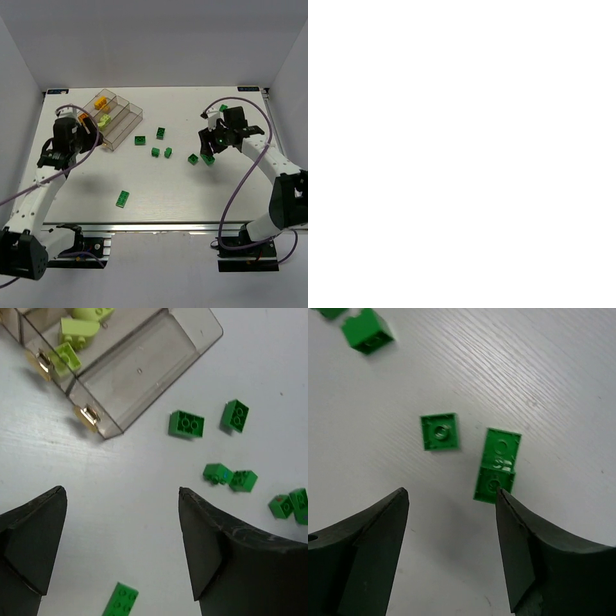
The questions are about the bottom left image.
To grasp the tray seen at x=178, y=346, the jaws have to slide right.
Counting only the direction the gripper points, the tray seen at x=178, y=346 is ahead of the jaw tips by 0.317 m.
